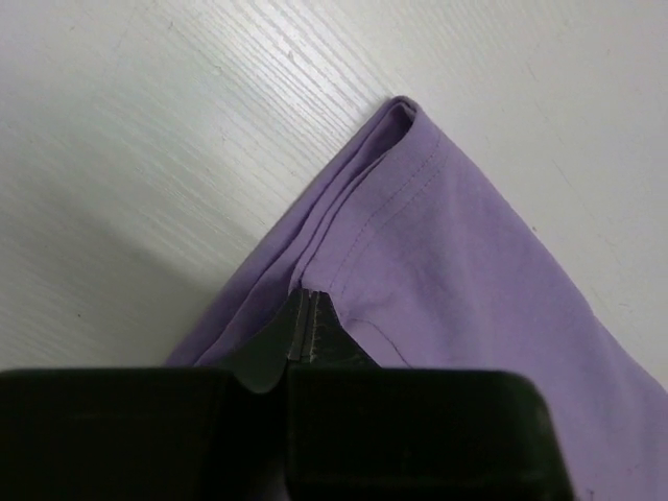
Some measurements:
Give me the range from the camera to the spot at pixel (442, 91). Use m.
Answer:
0.167m
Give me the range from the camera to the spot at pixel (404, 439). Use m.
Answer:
0.031m
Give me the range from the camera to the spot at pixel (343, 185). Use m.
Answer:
0.161m
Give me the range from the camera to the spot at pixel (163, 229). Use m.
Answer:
0.146m
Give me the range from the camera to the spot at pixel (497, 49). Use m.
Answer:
0.169m
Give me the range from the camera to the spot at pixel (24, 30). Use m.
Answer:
0.117m
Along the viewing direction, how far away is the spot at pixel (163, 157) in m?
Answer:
0.139m
